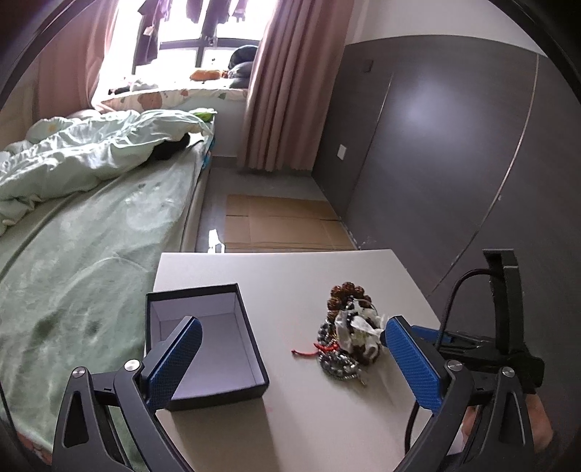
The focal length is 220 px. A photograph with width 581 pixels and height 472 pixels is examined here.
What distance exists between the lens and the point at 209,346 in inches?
8.74

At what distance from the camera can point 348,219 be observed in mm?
1246

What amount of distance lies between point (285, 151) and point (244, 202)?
56.0cm

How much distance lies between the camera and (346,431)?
0.17 meters

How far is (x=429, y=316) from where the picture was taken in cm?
31.5

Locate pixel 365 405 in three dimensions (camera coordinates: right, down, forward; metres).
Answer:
(0.083, 0.174, 0.202)

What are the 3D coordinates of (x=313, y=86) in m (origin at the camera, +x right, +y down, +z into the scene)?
(0.142, -1.130, 1.213)

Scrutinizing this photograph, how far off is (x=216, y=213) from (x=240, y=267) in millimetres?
927

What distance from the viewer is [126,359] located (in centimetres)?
18.0

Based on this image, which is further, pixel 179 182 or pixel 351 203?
pixel 351 203

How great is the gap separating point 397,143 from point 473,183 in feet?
1.40

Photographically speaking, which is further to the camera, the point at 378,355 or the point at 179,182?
the point at 179,182

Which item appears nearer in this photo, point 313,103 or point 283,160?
point 313,103

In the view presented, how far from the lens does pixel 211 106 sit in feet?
4.13

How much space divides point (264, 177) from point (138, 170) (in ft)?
3.81

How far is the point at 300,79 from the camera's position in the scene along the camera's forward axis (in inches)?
44.94

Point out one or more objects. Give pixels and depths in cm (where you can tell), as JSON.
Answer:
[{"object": "open black box", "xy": [207, 341]}, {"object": "dark wall panel", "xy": [436, 145], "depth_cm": 61.8}, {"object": "bed", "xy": [73, 236]}]

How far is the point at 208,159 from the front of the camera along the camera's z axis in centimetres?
100.8
